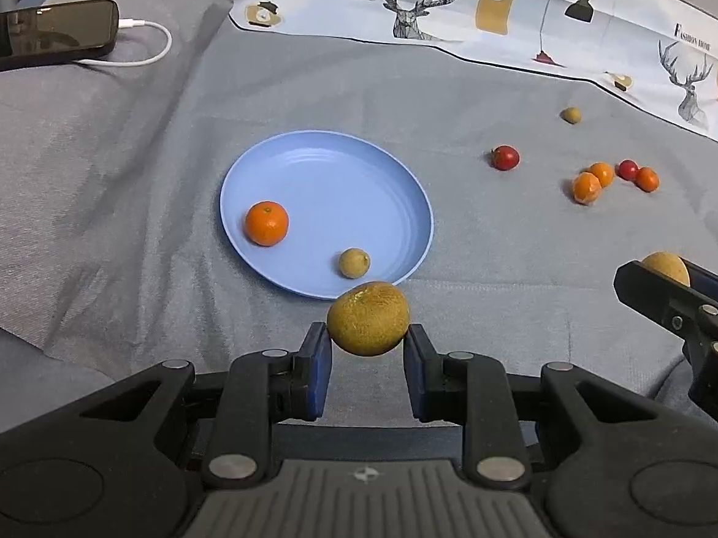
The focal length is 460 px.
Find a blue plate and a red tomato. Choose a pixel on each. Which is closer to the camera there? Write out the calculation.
Blue plate: pixel (343, 192), depth: about 45.0 cm
Red tomato: pixel (503, 158), depth: about 52.7 cm
Compare the depths: 45.0 < 52.7
Closer: blue plate
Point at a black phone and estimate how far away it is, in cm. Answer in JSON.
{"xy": [67, 31], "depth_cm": 27.1}
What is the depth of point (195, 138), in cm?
45.6
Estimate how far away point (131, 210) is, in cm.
34.7
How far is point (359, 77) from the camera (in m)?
0.58
